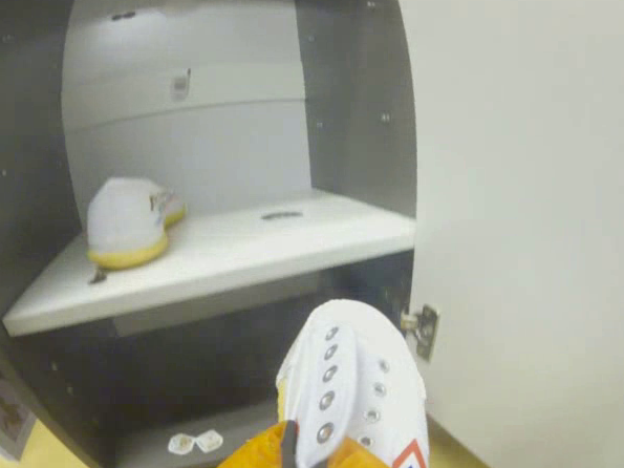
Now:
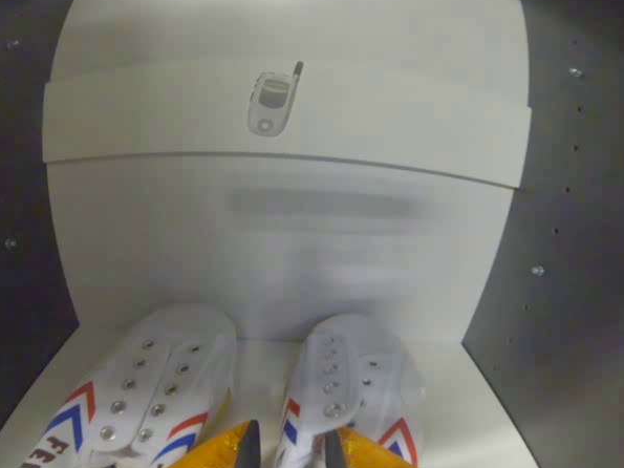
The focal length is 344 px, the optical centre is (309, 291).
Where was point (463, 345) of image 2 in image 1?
[313, 187]
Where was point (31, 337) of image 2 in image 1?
[67, 219]
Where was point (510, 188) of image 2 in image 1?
[302, 100]
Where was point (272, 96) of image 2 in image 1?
[179, 84]
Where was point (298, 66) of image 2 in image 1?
[188, 70]
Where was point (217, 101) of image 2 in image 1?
[156, 91]
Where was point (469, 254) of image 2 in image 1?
[291, 136]
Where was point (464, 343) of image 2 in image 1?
[312, 186]
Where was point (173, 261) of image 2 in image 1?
[143, 169]
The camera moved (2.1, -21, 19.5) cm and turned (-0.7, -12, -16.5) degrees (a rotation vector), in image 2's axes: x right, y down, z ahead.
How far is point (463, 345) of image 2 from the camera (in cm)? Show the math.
Same point in image 1: (313, 187)
Lens distortion: too large to triangulate
Depth ≈ 27.0 cm
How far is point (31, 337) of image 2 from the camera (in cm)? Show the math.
Same point in image 1: (67, 219)
Lens distortion: too large to triangulate
Depth ≈ 18.5 cm
